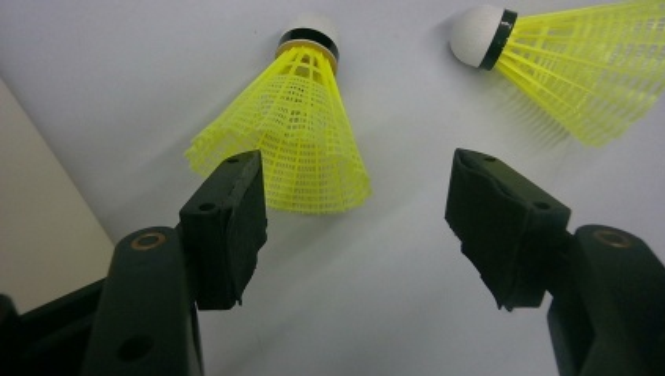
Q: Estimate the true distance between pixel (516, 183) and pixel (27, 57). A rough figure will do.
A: About 19 cm.
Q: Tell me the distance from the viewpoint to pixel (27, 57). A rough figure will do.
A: The camera is 14 cm from pixel (27, 57).
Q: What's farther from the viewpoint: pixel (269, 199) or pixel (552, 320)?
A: Pixel (269, 199), it's more distant.
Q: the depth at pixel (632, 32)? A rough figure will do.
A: Somewhere near 13 cm.
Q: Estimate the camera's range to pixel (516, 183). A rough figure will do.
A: I'd say 8 cm.
